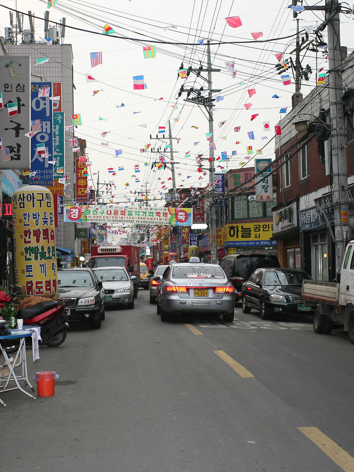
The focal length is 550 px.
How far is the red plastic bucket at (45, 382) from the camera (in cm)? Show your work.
Opposite edges: (45, 371), (45, 396)
True span ≈ 32.2 cm
Span in pixels = 396 − 371 = 25 px
Depth = focal length × true span / span in pixels = 550 × 32.2 / 25 = 708.4 cm
